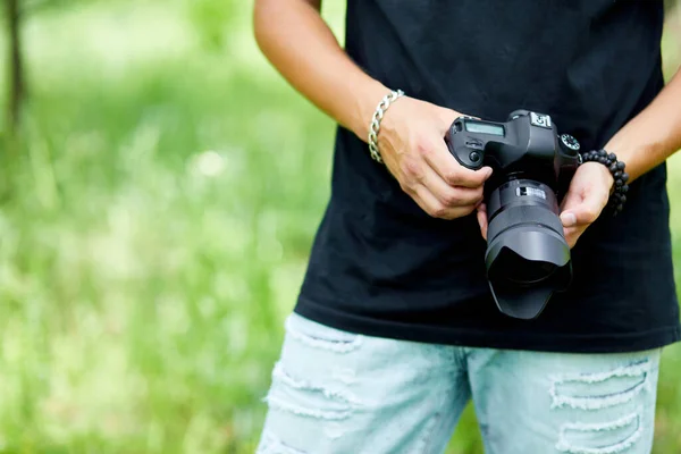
Query: how far between the camera lens at x=526, y=247 and the silver chain bracelet at x=377, y=122
[m] Use a full sentence.
Result: The distance from the camera lens at x=526, y=247 to the silver chain bracelet at x=377, y=122 is 0.24 m.
Query: Tell me how far it is between the black beaded bracelet at x=615, y=174 and the dslr camera at x=520, y=203. [m] Use a full sentence.
Result: The dslr camera at x=520, y=203 lies at a distance from the black beaded bracelet at x=615, y=174 of about 0.13 m.
Query: How far back from the lens is the surface at x=391, y=219? [m] Use a full sentence.
Result: The camera is separated from the surface at x=391, y=219 by 1.54 m.
Query: How far is the dslr camera at x=520, y=203 from where the picture was taken? [m] Use a full sentence.
Result: The camera sees the dslr camera at x=520, y=203 at a depth of 1.38 m.
Query: Would you say the black beaded bracelet at x=615, y=174 lies more than 2 m from where the camera is? Reply YES or NO.
Result: NO
Query: Tell me how far it is between the surface at x=391, y=219 and the surface at x=477, y=78. [m] Use a full sentence.
Result: The distance from the surface at x=391, y=219 to the surface at x=477, y=78 is 0.18 m.
